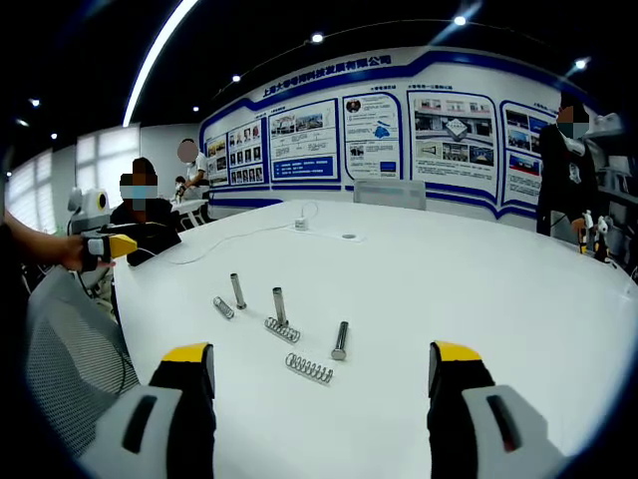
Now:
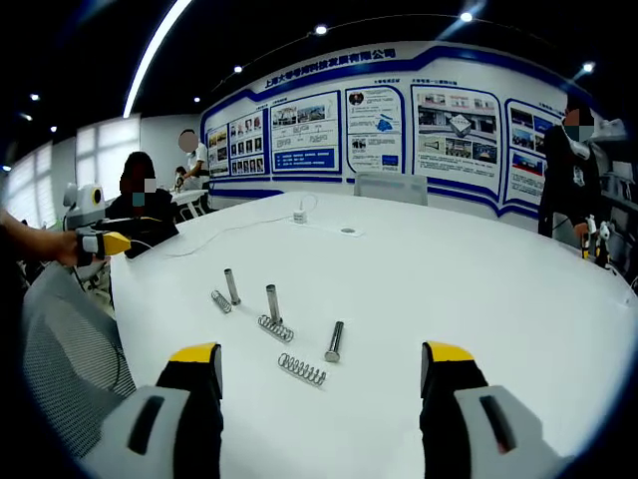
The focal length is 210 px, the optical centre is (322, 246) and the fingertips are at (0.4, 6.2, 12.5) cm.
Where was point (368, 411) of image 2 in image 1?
[375, 408]
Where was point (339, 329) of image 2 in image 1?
[344, 329]
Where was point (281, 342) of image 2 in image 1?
[288, 343]
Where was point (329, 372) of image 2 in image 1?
[336, 370]
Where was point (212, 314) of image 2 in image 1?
[215, 320]
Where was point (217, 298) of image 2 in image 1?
[219, 305]
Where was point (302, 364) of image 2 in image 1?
[309, 363]
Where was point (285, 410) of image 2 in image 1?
[293, 408]
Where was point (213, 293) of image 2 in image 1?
[215, 300]
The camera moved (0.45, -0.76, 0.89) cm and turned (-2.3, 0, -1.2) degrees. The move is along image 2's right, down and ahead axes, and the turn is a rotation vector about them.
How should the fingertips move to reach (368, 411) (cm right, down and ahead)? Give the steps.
Same point in image 1: (375, 408)
Lens distortion: too large to triangulate
Estimated depth ≈ 14.6 cm
Right of the camera ≈ 4.2 cm
Down from the camera ≈ 15.2 cm
Offset = (right, down, depth) - fingertips = (4.2, 15.2, 14.6) - (0.4, 6.2, 12.5) = (3.8, 9.0, 2.1) cm
If I closed now, would that point be between the fingertips? no
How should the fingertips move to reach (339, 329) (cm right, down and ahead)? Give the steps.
Same point in image 1: (344, 329)
Lens distortion: small
Corrected for the turn = (344, 329) rotated by (2.3, 0, 1.2) degrees = (342, 320)
Parallax in y = 320 - 329 = -9 px, too small to triangulate
Estimated depth ≈ 23.7 cm
Right of the camera ≈ 2.0 cm
Down from the camera ≈ 9.9 cm
Offset = (right, down, depth) - fingertips = (2.0, 9.9, 23.7) - (0.4, 6.2, 12.5) = (1.6, 3.7, 11.2) cm
If I closed now, would that point be between the fingertips? no
